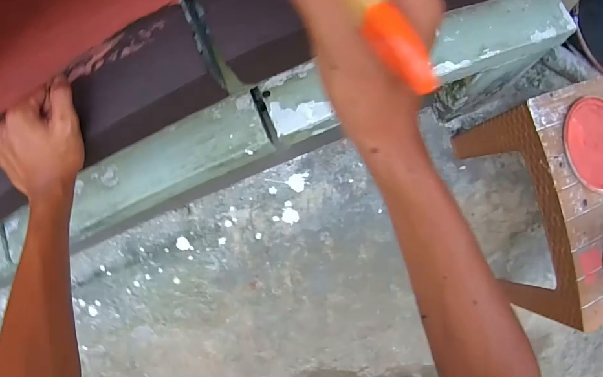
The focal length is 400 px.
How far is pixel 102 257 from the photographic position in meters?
1.150

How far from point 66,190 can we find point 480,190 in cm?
100.7

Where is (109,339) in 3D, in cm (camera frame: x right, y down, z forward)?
(-63.7, 50.2, 114.9)

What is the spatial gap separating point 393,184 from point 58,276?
0.884 ft

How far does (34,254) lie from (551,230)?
0.793 m

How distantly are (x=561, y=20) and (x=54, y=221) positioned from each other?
0.810 m

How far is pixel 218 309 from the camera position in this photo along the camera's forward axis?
1111 millimetres

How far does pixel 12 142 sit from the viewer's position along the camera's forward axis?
0.305 metres

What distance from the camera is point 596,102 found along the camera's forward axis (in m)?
0.583

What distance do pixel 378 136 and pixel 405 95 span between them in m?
0.029

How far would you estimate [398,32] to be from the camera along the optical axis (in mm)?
179

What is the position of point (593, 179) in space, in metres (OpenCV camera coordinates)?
(0.542, -0.029, 0.589)

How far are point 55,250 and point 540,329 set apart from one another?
47.44 inches

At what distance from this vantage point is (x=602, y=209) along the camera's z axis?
0.587 meters

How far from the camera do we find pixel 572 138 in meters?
0.596

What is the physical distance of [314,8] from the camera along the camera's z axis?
0.200m

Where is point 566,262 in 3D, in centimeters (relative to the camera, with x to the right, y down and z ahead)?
(49.5, 12.3, 60.6)

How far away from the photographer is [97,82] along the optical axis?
14.14 inches
